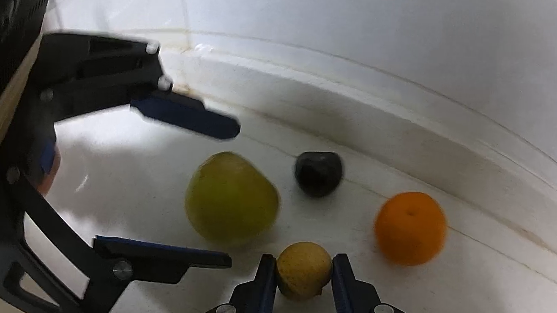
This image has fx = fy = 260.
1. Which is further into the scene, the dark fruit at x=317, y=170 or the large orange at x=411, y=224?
The dark fruit.
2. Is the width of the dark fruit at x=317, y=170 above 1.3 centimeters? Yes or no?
Yes.
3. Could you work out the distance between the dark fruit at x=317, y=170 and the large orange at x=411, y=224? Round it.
Around 6 centimeters.
